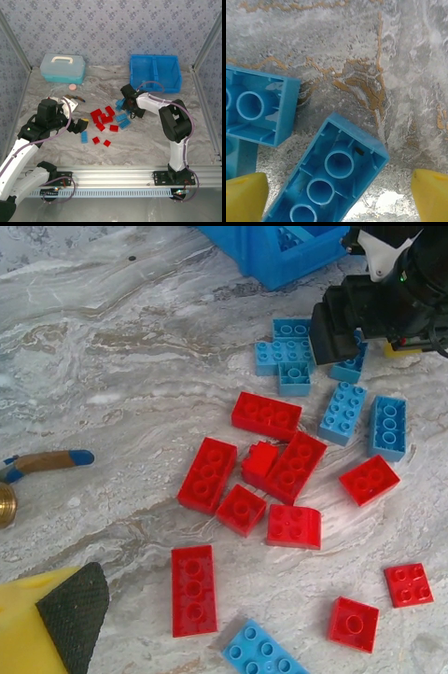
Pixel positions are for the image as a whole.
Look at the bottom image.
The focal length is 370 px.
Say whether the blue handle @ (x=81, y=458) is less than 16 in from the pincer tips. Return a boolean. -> True
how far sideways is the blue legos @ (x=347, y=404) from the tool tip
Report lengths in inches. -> Right: 2.7 in
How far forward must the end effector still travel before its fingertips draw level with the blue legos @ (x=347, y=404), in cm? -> 28.9 cm
